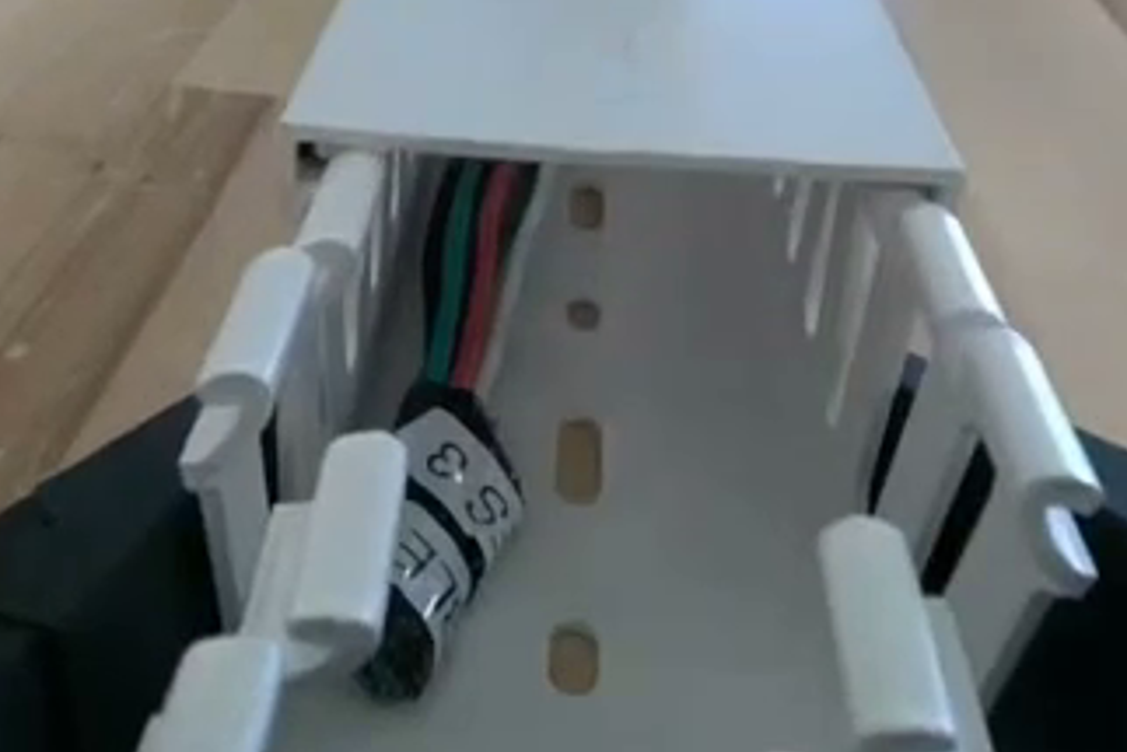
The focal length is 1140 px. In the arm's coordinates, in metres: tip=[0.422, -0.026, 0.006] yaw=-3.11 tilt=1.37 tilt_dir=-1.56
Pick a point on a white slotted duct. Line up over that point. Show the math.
White slotted duct: at (586, 449)
Where the gripper would land: (596, 415)
Error right in the picture ≈ 0.001 m
Error up in the picture ≈ 0.009 m, after correcting for the viewing angle (in raw pixels, the point is below the landing spot)
Picture right, in the arm's axes = (cos(yaw), sin(yaw)) = (cos(-3.11), sin(-3.11)) = (-1.000, -0.032)
Picture up, in the arm's axes = (-sin(yaw), cos(yaw)) = (0.032, -1.000)
Move = error right × picture right + error up × picture up = 0.001 × (-1.000, -0.032) + 0.009 × (0.032, -1.000) = (-0.001, -0.009) m
Goal = tip + move = (0.422, -0.026) + (-0.001, -0.009) = (0.421, -0.035) m
Length of the move = √((-0.001)² + (-0.009)²) = 0.009 m
Lined up before the move (within 0.02 m)? 0.009 < 0.02, so yes
